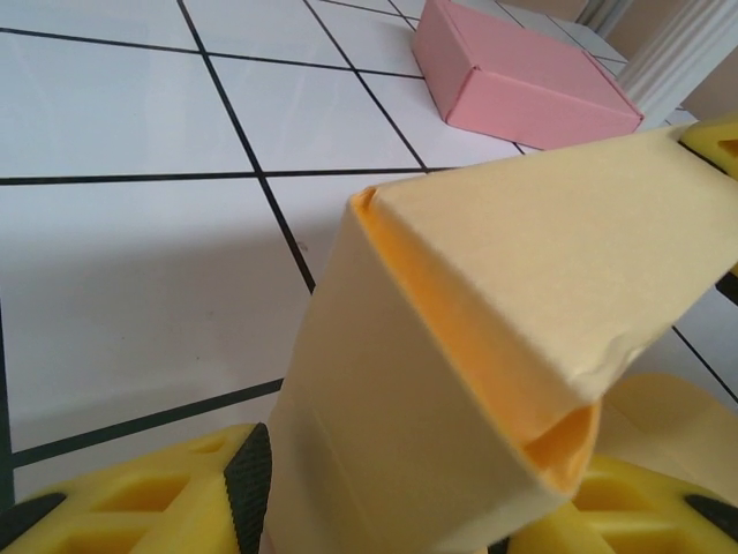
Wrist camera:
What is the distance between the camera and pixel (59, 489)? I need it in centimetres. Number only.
6
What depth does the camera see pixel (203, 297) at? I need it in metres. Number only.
0.16
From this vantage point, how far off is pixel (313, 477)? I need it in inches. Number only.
4
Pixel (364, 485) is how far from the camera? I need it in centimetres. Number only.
8
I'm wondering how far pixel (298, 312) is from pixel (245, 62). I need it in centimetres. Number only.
17
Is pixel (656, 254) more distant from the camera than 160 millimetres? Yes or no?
no
